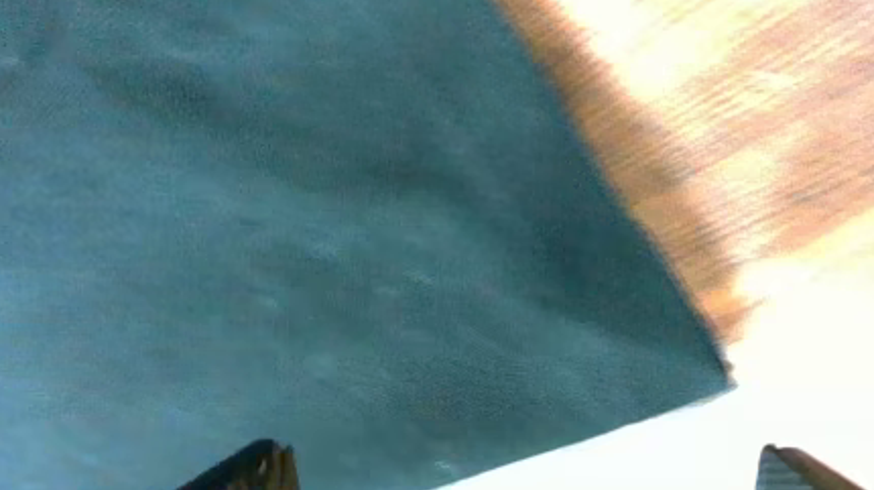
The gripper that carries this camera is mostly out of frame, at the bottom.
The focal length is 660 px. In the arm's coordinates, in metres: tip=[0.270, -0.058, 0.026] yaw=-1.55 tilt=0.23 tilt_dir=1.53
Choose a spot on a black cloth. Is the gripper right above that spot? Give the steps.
Black cloth: pixel (259, 226)
Where the gripper would land: (570, 334)
Offset right in the image ≈ -0.066 m
Offset up in the image ≈ 0.015 m
Image right, in the arm's axes = (cos(yaw), sin(yaw)) = (cos(-1.55), sin(-1.55)) = (0.021, -1.000)
Image up, in the arm's axes = (-sin(yaw), cos(yaw)) = (1.000, 0.021)
Move = offset right · image right + offset up · image up = -0.066 · (0.021, -1.000) + 0.015 · (1.000, 0.021) = (0.014, 0.066) m
Target = tip + move = (0.270, -0.058) + (0.014, 0.066) = (0.284, 0.008) m
Distance to move = √(0.014² + 0.066²) = 0.067 m
Lined up (within 0.02 m)? 0.067 ≥ 0.02, so no
